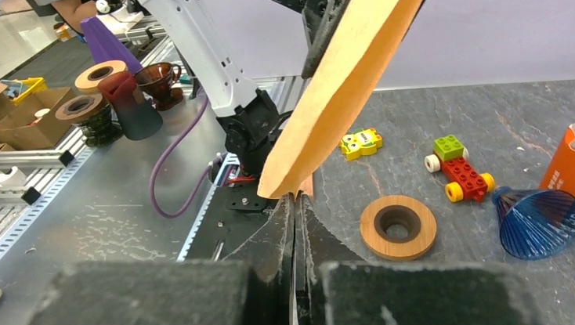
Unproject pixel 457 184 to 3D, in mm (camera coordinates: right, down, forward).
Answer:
(244, 31, 474)

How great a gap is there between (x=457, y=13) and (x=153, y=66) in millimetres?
697

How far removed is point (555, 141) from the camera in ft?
1.705

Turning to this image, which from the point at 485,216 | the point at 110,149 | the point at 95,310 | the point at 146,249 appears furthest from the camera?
the point at 110,149

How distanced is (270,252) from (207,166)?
0.590 metres

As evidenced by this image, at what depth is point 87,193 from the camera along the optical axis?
67.4cm

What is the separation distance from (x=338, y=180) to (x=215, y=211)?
209mm

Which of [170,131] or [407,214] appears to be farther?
[170,131]

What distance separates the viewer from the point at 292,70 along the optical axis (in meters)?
0.829

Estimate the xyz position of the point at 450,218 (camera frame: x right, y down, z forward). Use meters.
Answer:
(0.229, 0.078, 0.466)

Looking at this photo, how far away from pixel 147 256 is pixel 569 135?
1.920 feet

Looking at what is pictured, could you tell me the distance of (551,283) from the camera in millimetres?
378

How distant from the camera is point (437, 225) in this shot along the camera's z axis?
46.2 cm

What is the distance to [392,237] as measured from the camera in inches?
17.33

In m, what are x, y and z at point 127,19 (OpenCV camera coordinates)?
(-0.606, -0.543, 1.296)

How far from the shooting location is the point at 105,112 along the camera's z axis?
760 millimetres

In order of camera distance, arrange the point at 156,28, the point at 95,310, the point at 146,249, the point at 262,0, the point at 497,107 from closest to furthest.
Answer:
the point at 95,310 < the point at 146,249 < the point at 497,107 < the point at 262,0 < the point at 156,28

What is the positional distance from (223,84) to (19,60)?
4645 mm

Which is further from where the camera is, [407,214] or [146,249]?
[146,249]

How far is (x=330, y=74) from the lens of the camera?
0.390 feet

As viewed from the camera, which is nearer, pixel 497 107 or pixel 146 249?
pixel 146 249

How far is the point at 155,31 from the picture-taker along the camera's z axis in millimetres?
1246

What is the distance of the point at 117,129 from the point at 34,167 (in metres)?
0.196
